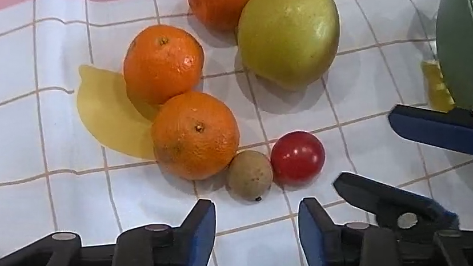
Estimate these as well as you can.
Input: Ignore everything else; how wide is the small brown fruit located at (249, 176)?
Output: About 2.5cm.
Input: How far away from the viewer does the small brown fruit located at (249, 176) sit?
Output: 22.5cm or so.
